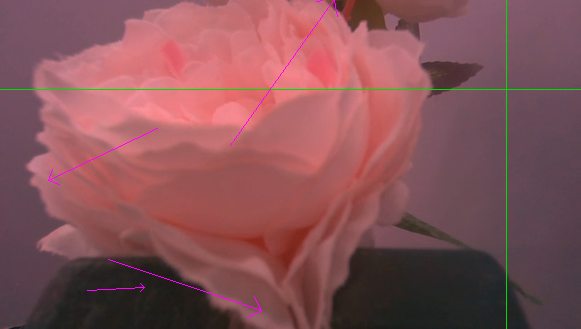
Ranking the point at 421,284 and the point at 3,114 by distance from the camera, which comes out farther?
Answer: The point at 3,114.
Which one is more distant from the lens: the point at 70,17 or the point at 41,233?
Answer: The point at 41,233.
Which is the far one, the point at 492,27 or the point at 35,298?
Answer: The point at 35,298.
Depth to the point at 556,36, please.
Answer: Approximately 441 millimeters.
